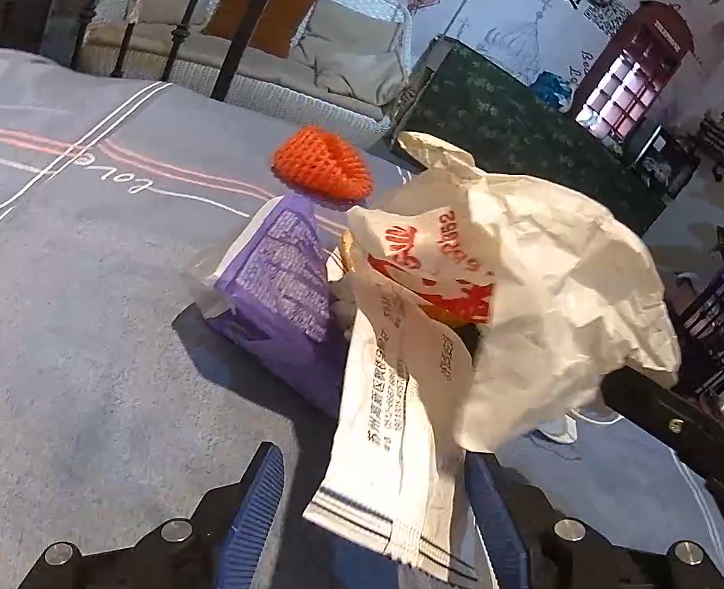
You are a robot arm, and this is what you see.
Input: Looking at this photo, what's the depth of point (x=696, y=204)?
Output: Somewhere near 220.8 cm.
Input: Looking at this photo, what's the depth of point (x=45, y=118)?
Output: Somewhere near 28.2 cm.
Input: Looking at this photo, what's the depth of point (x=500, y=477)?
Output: Somewhere near 9.2 cm.
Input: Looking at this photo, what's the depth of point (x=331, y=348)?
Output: Somewhere near 18.0 cm.
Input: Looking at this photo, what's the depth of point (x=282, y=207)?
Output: Somewhere near 21.5 cm.
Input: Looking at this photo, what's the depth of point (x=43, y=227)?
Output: Somewhere near 20.1 cm.
